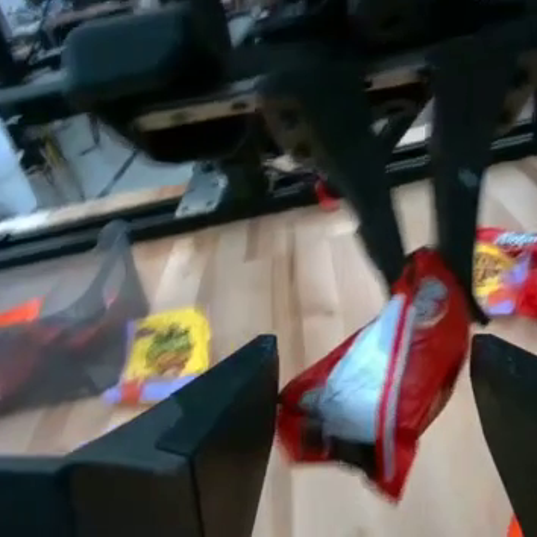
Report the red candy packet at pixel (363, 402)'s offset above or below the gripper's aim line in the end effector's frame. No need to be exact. down 5 mm
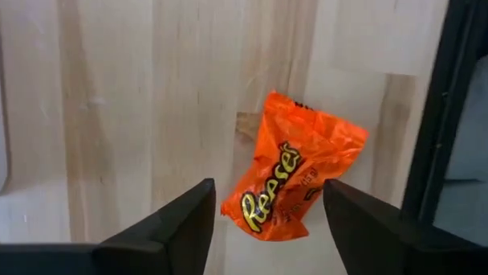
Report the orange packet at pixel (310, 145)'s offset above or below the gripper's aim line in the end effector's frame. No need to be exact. up 13 mm
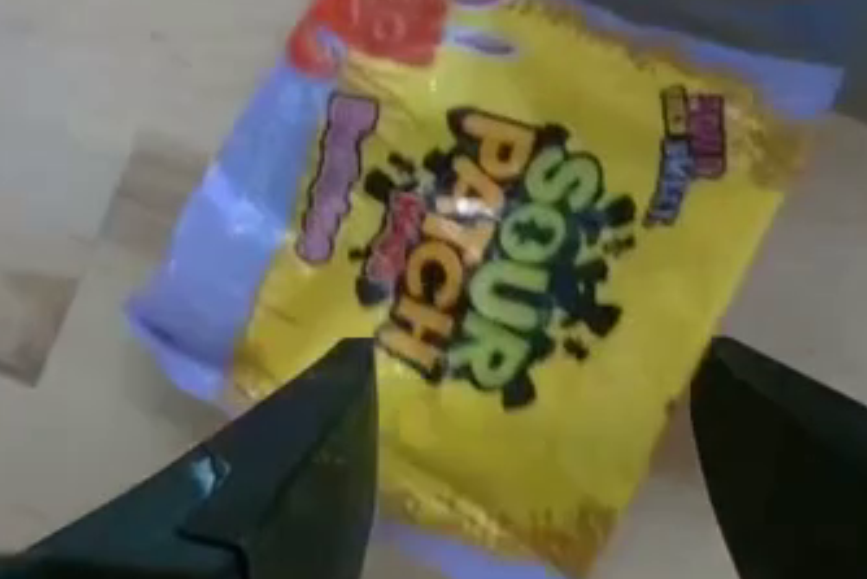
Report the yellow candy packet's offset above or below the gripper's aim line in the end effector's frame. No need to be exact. up 20 mm
